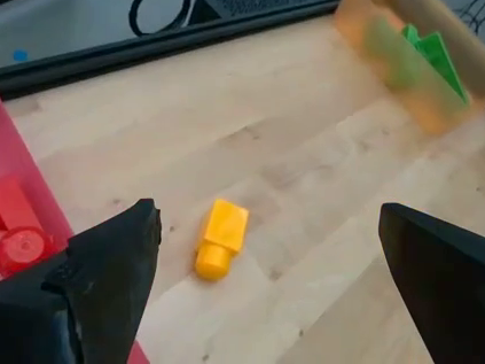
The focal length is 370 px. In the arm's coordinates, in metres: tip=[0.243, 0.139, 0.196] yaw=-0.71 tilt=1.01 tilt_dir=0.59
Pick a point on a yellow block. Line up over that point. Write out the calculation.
Yellow block: pixel (219, 239)
Where the gripper would land: (141, 339)
Gap right in the picture: about 0.045 m
Gap up in the picture: about 0.070 m
Picture right, in the arm's axes = (cos(yaw), sin(yaw)) = (cos(-0.71), sin(-0.71)) = (0.758, -0.652)
Picture up, in the arm's axes = (-sin(yaw), cos(yaw)) = (0.652, 0.758)
Move = gap right * picture right + gap up * picture up = 0.045 * (0.758, -0.652) + 0.070 * (0.652, 0.758) = (0.080, 0.024) m
Goal = tip + move = (0.243, 0.139) + (0.080, 0.024) = (0.323, 0.163) m
Distance to move = sqrt(0.080^2 + 0.024^2) = 0.084 m
Lined up before the move (within 0.02 m)? 0.084 >= 0.02, so no
